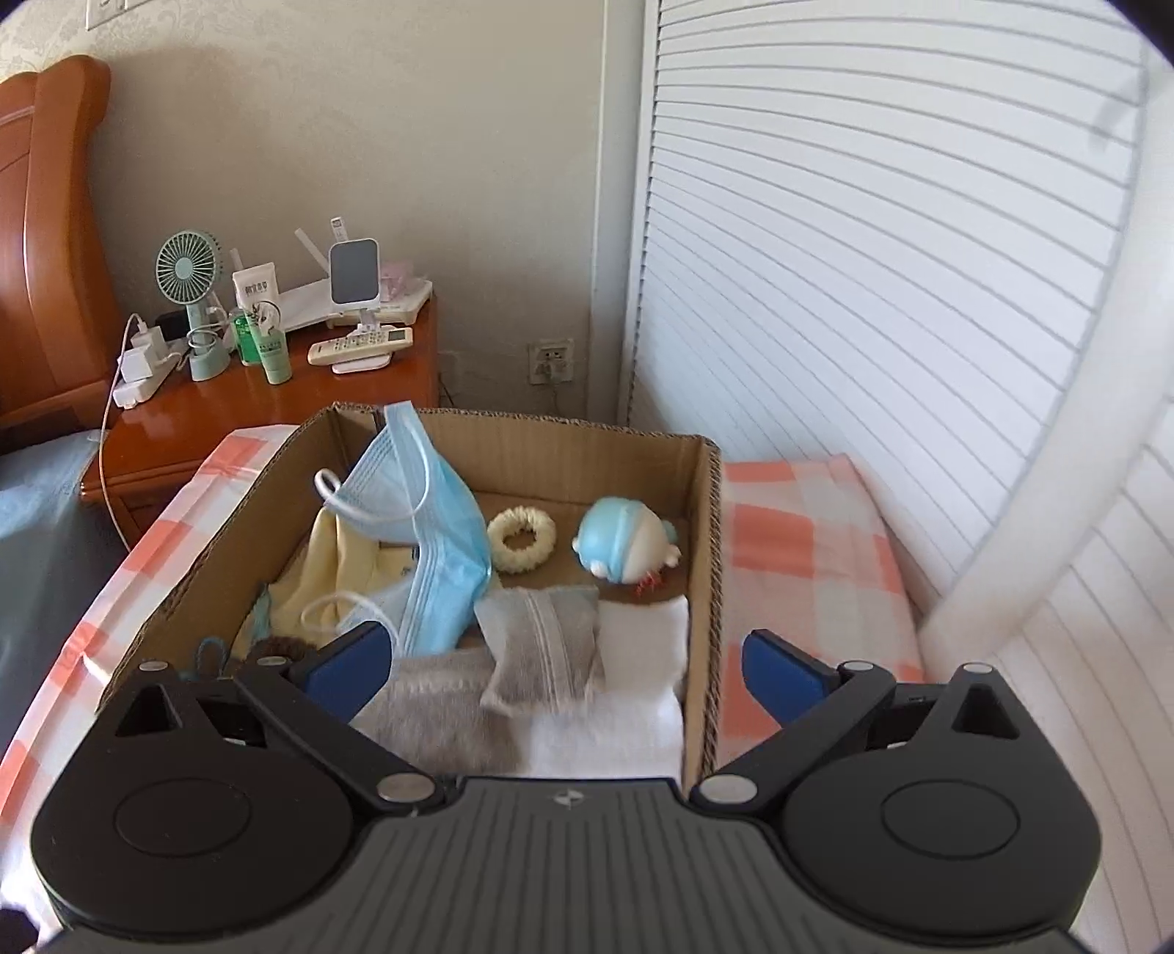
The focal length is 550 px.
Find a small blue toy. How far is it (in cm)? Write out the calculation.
Position in the image: (621, 544)
Opposite edges: (585, 515), (659, 569)
Span in the image = √((659 - 585)² + (569 - 515)²) = 92 px
Physical span ≈ 4.9 cm
Distance from the camera = focal length × physical span / span in the image = 550 × 4.9 / 92 = 29.3 cm
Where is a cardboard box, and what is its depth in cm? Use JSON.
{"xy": [552, 465], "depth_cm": 34.0}
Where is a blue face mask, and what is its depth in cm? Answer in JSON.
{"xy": [401, 494], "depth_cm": 24.9}
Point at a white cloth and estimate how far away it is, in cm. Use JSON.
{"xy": [629, 733], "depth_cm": 21.5}
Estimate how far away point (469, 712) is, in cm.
22.3
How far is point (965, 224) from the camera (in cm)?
23.8
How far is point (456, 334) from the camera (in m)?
0.924
